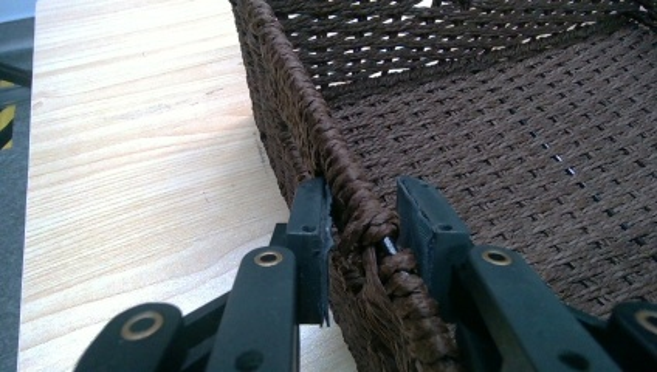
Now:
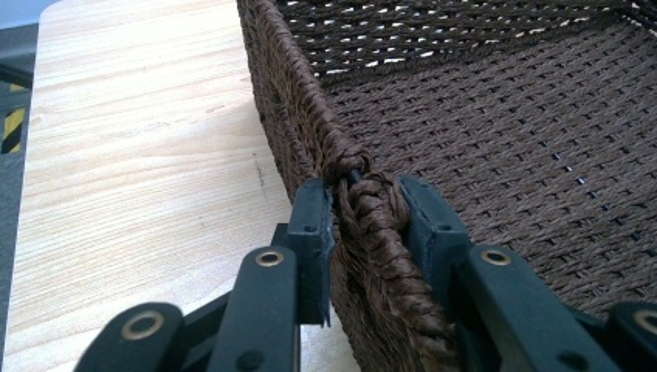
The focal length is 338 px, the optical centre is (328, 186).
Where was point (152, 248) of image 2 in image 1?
[158, 222]
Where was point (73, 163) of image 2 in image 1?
[77, 144]
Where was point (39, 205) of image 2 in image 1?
[46, 184]
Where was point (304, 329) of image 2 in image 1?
hidden
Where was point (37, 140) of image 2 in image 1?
[41, 123]
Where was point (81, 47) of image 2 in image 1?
[79, 33]
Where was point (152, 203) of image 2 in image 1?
[157, 181]
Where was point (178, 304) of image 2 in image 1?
[186, 273]
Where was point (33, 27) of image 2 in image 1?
[21, 22]
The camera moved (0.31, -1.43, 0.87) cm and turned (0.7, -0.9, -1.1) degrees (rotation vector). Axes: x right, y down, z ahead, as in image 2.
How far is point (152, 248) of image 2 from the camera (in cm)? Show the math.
Same point in image 1: (158, 222)
Lens distortion: small
Corrected for the turn = (158, 222) rotated by (-0.7, 0.9, 1.1) degrees = (164, 223)
Parallax in y = 223 - 248 = -25 px
Pixels from centre = 223 - 186 = 37 px
Depth = (focal length * move down - pixels from centre * move ahead) / parallax = (338 * (-1.43) - 37 * 0.87) / (-25) = (-483.34 - 32.19) / (-25) = -515.53 / (-25) = 20.6 cm
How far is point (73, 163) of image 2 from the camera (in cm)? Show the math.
Same point in image 1: (77, 144)
Lens distortion: small
Corrected for the turn = (77, 144) rotated by (-0.7, 0.9, 1.1) degrees = (86, 144)
Parallax in y = 144 - 163 = -19 px
Pixels from centre = 144 - 186 = -42 px
Depth = (focal length * move down - pixels from centre * move ahead) / parallax = (338 * (-1.43) - (-42) * 0.87) / (-19) = (-483.34 - (-36.54)) / (-19) = -446.8 / (-19) = 23.5 cm
